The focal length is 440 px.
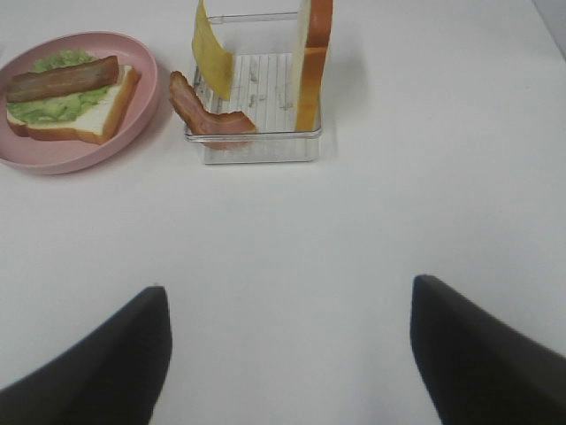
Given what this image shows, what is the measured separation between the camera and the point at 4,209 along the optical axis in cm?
44.6

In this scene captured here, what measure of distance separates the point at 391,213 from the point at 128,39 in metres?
0.370

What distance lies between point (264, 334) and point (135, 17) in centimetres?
47.1

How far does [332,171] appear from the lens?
0.437 meters

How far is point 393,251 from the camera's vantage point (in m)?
0.384

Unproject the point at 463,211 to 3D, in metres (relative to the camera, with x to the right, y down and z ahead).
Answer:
(0.162, 0.013, 0.400)

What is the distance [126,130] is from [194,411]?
0.271 m

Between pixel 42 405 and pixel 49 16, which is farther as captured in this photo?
pixel 49 16

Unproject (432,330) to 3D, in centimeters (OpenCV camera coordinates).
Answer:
(3.5, 3.2, 10.5)

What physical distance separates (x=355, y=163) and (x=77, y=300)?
28.4cm

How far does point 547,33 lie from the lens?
0.521m

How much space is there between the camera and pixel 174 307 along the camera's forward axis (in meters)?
0.374

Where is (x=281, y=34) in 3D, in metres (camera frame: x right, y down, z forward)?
(-0.002, -0.191, 0.523)

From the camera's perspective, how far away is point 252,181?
17.33 inches

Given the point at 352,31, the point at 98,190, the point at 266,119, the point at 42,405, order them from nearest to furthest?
the point at 42,405 → the point at 98,190 → the point at 266,119 → the point at 352,31

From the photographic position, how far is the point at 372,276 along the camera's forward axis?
14.69 inches

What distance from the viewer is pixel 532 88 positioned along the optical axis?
475mm

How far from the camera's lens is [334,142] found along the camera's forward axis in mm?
457

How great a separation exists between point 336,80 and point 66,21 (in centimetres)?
38.7

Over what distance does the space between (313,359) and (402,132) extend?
24.4 cm

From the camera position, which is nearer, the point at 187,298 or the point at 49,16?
the point at 187,298

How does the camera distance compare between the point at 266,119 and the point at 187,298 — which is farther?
the point at 266,119

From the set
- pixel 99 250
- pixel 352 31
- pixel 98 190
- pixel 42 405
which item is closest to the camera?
pixel 42 405
